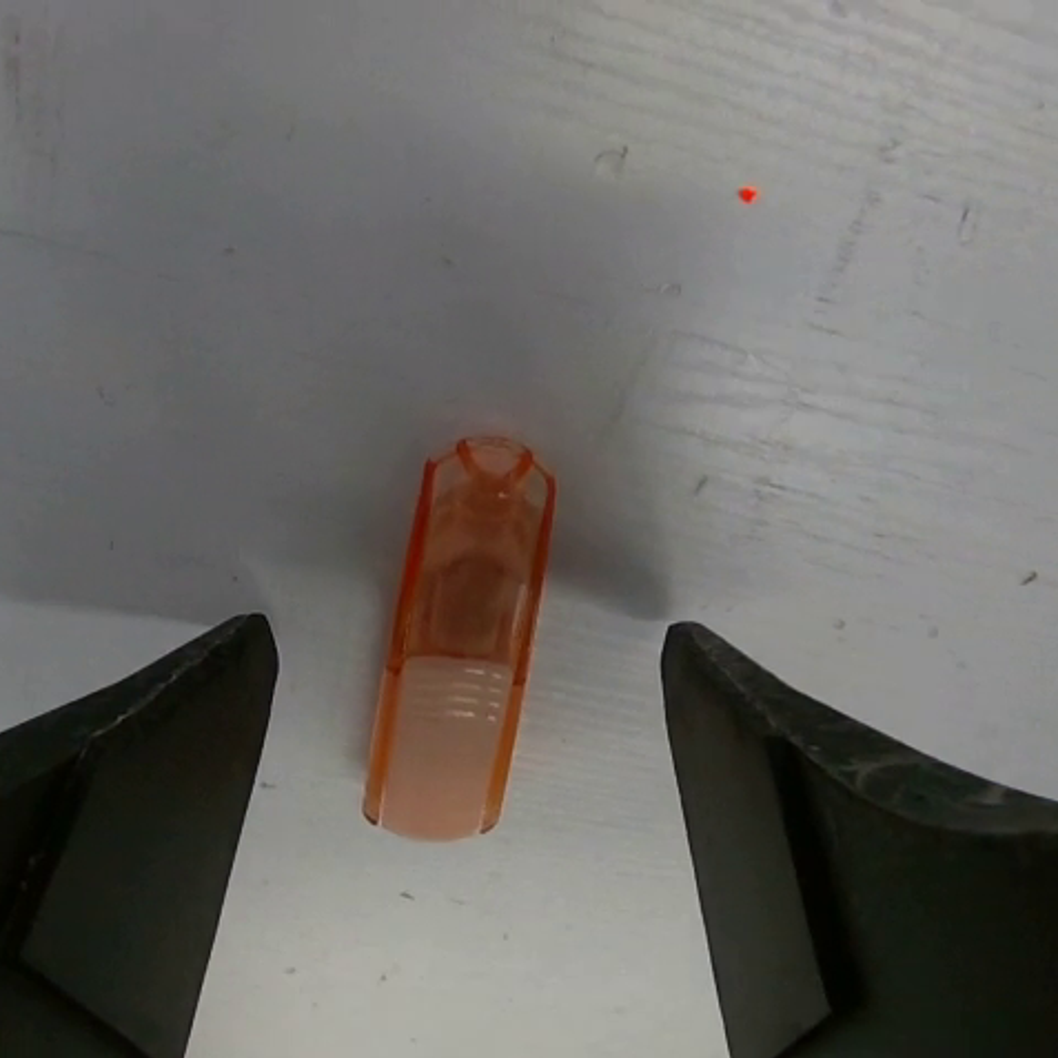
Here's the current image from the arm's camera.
Tell me if the orange highlighter cap at (475, 564) would slide into a 1 centimetre opening without touching the sides.
No.
i need the depth for the orange highlighter cap at (475, 564)
13.6 centimetres.
